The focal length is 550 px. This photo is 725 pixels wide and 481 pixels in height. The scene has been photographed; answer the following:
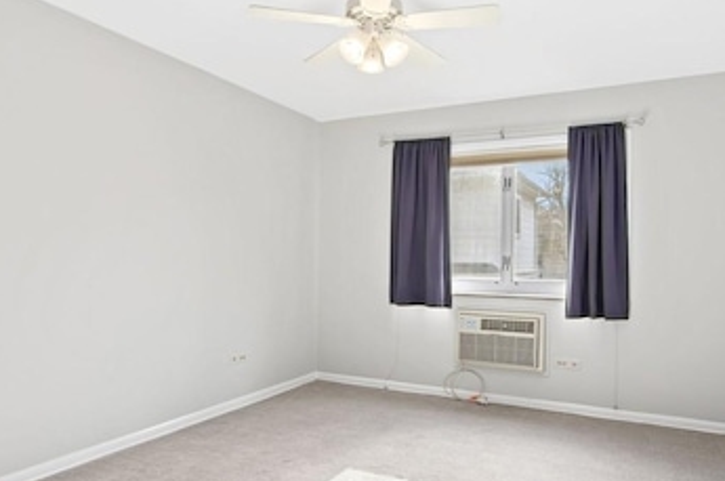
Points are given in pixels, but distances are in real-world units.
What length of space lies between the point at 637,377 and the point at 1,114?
441 cm

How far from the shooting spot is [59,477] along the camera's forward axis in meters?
2.95

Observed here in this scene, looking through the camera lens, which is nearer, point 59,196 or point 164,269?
point 59,196

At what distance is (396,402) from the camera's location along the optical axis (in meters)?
4.52

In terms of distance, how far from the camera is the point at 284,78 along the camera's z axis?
4.18 metres

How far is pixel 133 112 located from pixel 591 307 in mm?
3507

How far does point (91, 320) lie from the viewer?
3243mm

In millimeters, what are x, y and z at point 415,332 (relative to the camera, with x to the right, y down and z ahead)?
(477, 842, 4908)

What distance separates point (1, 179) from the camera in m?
2.82

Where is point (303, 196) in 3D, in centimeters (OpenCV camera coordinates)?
(-55, -41, 518)

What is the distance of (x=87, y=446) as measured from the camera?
10.5 ft

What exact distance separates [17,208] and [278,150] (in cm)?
232

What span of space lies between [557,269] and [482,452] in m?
1.76

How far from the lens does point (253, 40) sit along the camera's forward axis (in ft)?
11.3

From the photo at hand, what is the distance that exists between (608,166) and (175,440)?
3.64 metres

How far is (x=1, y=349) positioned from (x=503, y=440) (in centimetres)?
300

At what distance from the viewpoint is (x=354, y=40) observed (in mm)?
2692

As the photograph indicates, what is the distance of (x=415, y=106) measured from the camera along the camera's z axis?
4809mm

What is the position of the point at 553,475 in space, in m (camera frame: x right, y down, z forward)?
(1.08, 1.33, 3.03)

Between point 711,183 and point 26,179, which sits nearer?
point 26,179
